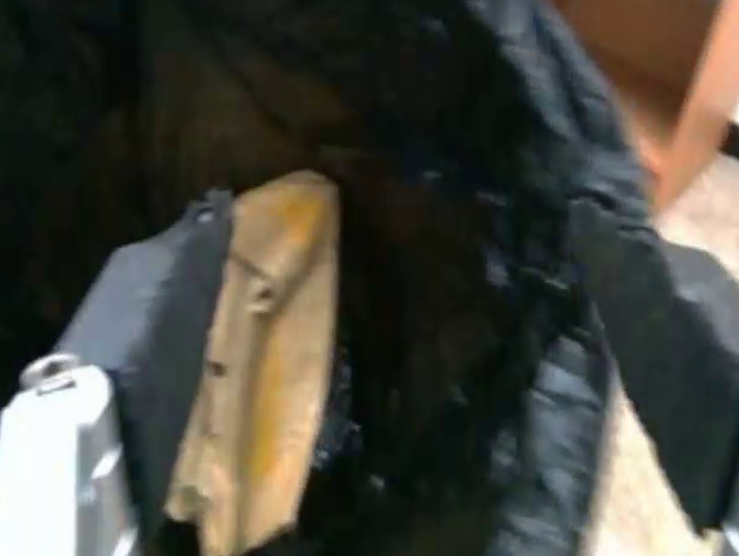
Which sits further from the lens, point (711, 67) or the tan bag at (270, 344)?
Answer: point (711, 67)
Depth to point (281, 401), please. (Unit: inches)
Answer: 14.7
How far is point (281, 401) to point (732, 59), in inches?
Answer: 37.7
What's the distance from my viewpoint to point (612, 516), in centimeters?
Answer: 60.5
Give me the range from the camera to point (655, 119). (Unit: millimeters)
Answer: 1044
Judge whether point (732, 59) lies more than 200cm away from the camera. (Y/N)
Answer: N
